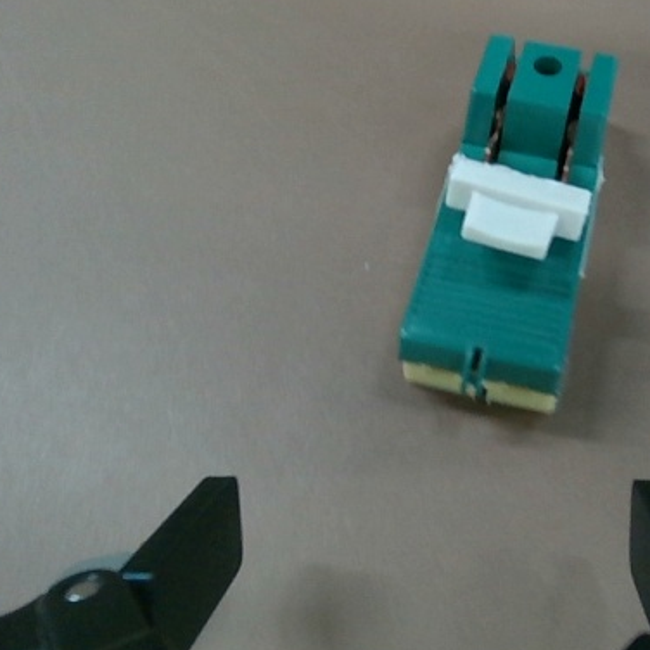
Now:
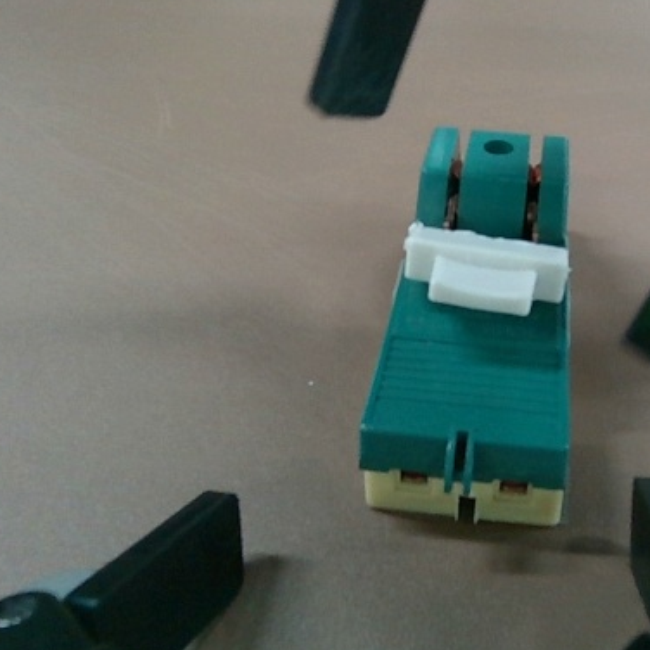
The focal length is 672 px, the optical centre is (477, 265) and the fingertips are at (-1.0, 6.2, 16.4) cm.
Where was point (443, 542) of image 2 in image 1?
[461, 414]
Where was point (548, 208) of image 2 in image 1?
[585, 136]
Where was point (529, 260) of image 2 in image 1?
[554, 204]
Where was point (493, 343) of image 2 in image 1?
[515, 268]
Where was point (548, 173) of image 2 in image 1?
[591, 99]
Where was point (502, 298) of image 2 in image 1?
[523, 243]
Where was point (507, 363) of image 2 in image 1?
[523, 289]
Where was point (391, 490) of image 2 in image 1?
[423, 374]
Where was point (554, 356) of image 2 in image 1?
[564, 286]
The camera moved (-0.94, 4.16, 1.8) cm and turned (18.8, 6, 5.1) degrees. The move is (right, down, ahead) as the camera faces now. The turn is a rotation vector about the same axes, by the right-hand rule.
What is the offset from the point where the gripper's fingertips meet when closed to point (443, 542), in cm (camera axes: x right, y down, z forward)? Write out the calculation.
Match in image 1: (461, 414)
Lens distortion: small
With the camera's turn undone = (461, 414) rotated by (-18.8, -6, -5.1) degrees = (408, 680)
Disparity in y = 680 - 542 = 138 px
Pixels from centre = 680 - 265 = 415 px
Depth = (focal length * move down - pixels from centre * move ahead) / disparity = (672 * 4.16 - 415 * 1.8) / 138 = (2795.52 - 747) / 138 = 2048.52 / 138 = 14.8 cm
Right of the camera = (x - centre x) * depth / focal length = (443 - 477) * 14.8 / 672 = -0.7 cm
Down from the camera = (y - centre y) * depth / focal length = (542 - 265) * 14.8 / 672 = 6.1 cm
Offset = (right, down, depth) - fingertips = (-0.7, 6.1, 14.8) - (-1.0, 6.2, 16.4) = (0.3, -0.1, -1.6) cm
Is that point where the fingertips would close? yes
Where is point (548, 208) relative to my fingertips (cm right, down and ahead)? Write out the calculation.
Match in image 1: (585, 136)
Lens distortion: small
With the camera's turn undone = (585, 136) rotated by (-18.8, -6, -5.1) degrees = (511, 353)
Disparity in y = 353 - 208 = 145 px
Pixels from centre = 353 - 265 = 88 px
Depth = (focal length * move down - pixels from centre * move ahead) / disparity = (672 * 4.16 - 88 * 1.8) / 145 = (2795.52 - 158.4) / 145 = 2637.12 / 145 = 18.2 cm
Right of the camera = (x - centre x) * depth / focal length = (548 - 477) * 18.2 / 672 = 1.9 cm
Down from the camera = (y - centre y) * depth / focal length = (208 - 265) * 18.2 / 672 = -1.5 cm
Offset = (right, down, depth) - fingertips = (1.9, -1.5, 18.2) - (-1.0, 6.2, 16.4) = (2.9, -7.7, 1.8) cm
Is that point where the fingertips would close? no
